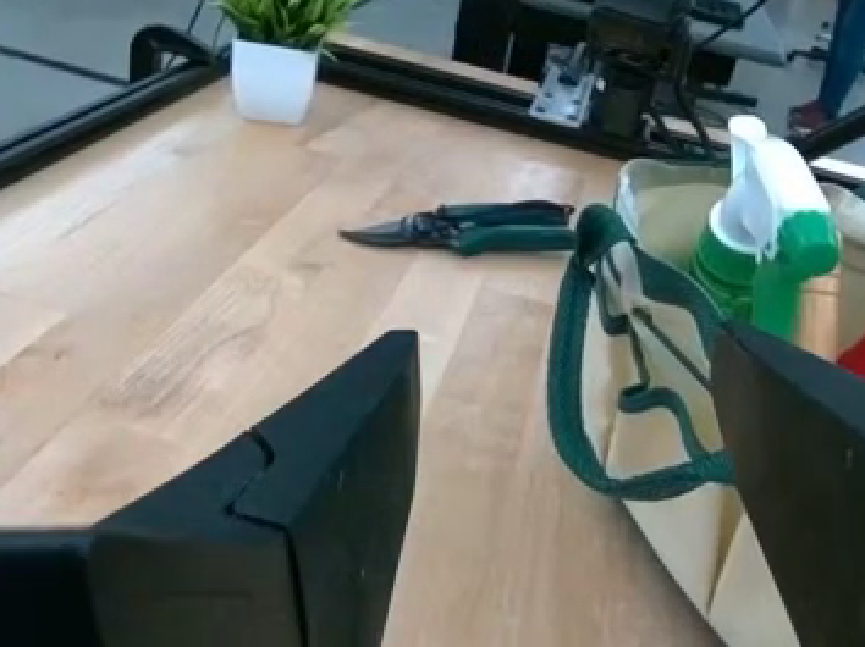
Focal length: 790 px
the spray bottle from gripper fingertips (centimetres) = 15
